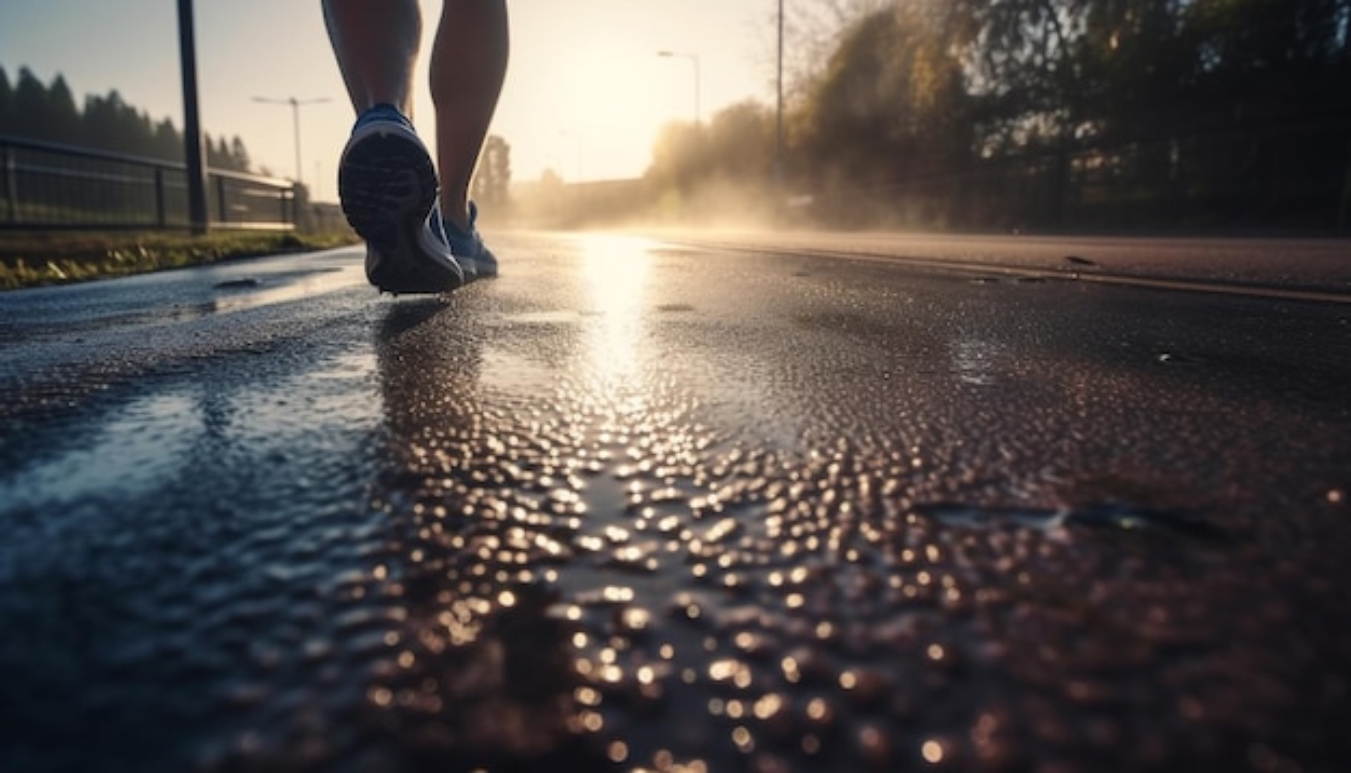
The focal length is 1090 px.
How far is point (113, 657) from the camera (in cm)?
58.1
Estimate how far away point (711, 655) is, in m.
0.584
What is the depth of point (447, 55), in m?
2.035
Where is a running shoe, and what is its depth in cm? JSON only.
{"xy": [396, 206], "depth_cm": 155.2}
